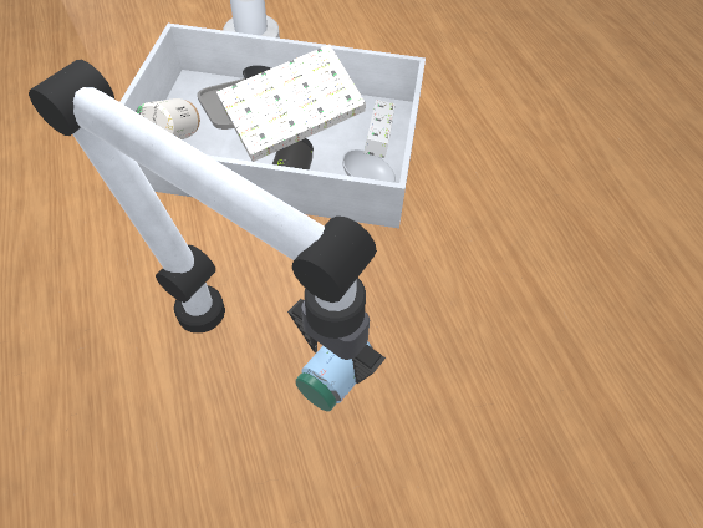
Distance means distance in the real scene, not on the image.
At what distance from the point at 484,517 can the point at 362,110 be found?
796 millimetres

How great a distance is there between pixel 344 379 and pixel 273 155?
2.052 feet

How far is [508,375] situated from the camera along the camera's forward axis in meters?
0.989

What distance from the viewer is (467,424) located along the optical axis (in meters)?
0.939

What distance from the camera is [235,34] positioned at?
4.328 feet

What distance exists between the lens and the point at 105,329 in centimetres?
102.2

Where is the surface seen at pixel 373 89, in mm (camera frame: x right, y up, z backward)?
(54, 418, -1370)

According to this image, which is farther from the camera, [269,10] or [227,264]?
[269,10]

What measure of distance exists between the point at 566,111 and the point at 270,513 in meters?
1.113

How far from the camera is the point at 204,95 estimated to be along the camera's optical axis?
1283 millimetres

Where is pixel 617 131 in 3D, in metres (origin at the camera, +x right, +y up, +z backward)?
(0.632, 0.315, -1.346)

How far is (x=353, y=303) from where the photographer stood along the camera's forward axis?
67.3 centimetres

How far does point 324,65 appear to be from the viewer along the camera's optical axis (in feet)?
3.921

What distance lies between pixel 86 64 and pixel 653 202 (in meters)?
1.109

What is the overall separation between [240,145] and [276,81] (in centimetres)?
17.7

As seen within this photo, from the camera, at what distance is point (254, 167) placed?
1090 millimetres

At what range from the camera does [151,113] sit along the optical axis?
44.43 inches

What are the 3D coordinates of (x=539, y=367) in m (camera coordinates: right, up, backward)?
(0.329, -0.182, -0.998)

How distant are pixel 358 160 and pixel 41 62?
85.1 centimetres

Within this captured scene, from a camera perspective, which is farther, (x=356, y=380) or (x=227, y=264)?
(x=227, y=264)

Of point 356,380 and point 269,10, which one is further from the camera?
point 269,10

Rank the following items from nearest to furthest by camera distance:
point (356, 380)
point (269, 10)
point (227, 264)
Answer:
point (356, 380), point (227, 264), point (269, 10)

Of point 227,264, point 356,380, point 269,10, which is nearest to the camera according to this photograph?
point 356,380
